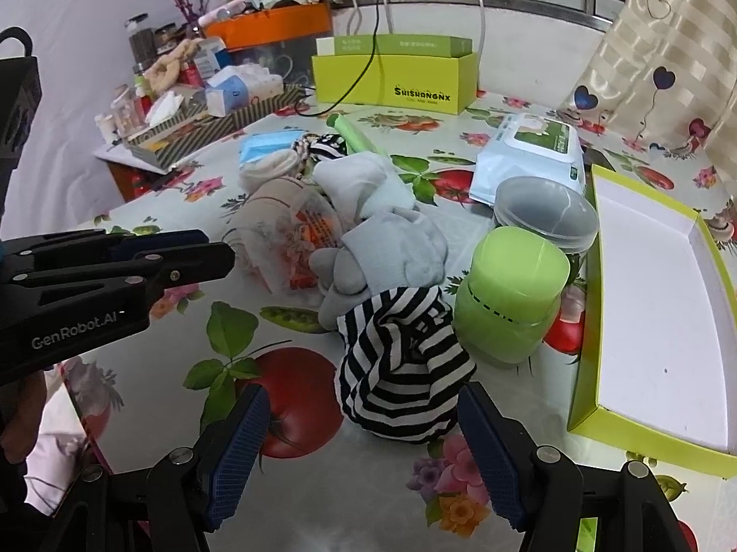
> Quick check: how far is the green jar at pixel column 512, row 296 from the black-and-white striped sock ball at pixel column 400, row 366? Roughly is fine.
6 cm
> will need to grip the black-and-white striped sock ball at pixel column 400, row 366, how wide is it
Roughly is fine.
7 cm
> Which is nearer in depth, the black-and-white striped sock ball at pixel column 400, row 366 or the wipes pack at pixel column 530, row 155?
the black-and-white striped sock ball
